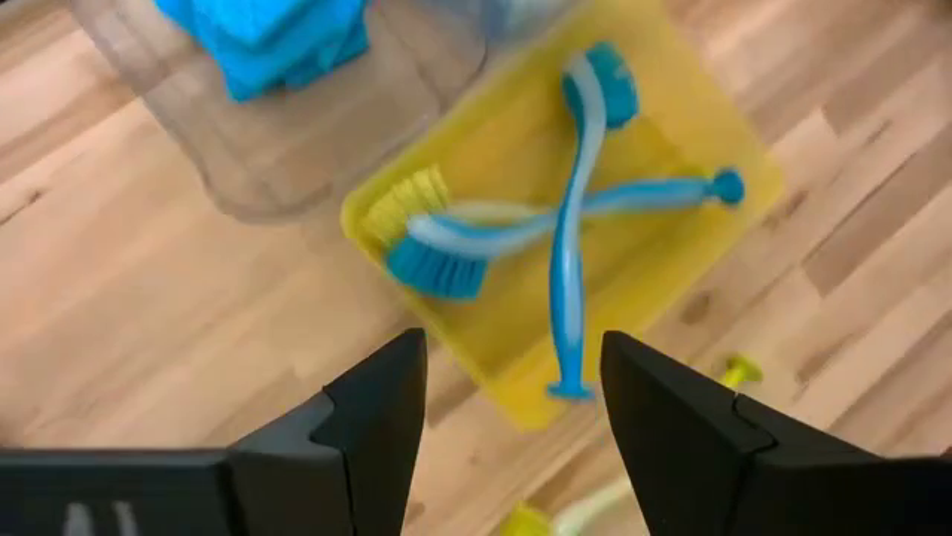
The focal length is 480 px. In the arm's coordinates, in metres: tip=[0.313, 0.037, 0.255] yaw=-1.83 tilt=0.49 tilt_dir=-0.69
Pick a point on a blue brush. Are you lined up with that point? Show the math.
Blue brush: pixel (448, 247)
Where the gripper would land: (419, 329)
Offset right in the picture ≈ 0.012 m
Offset up in the picture ≈ 0.052 m
Picture right, in the arm's axes = (cos(yaw), sin(yaw)) = (cos(-1.83), sin(-1.83)) = (-0.256, -0.967)
Picture up, in the arm's axes = (-sin(yaw), cos(yaw)) = (0.967, -0.256)
Move = offset right × picture right + offset up × picture up = 0.012 × (-0.256, -0.967) + 0.052 × (0.967, -0.256) = (0.047, -0.025) m
Target = tip + move = (0.313, 0.037) + (0.047, -0.025) = (0.360, 0.012) m
Distance to move = √(0.047² + (-0.025)²) = 0.053 m
Lined up (within 0.02 m)? 0.053 ≥ 0.02, so no
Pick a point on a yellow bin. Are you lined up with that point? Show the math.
Yellow bin: pixel (500, 146)
Where the gripper would land: (419, 329)
Offset right in the picture ≈ 0.060 m
Offset up in the picture ≈ 0.138 m
Picture right, in the arm's axes = (cos(yaw), sin(yaw)) = (cos(-1.83), sin(-1.83)) = (-0.256, -0.967)
Picture up, in the arm's axes = (-sin(yaw), cos(yaw)) = (0.967, -0.256)
Move = offset right × picture right + offset up × picture up = 0.060 × (-0.256, -0.967) + 0.138 × (0.967, -0.256) = (0.118, -0.093) m
Target = tip + move = (0.313, 0.037) + (0.118, -0.093) = (0.431, -0.056) m
Distance to move = √(0.118² + (-0.093)²) = 0.150 m
Lined up (within 0.02 m)? 0.150 ≥ 0.02, so no
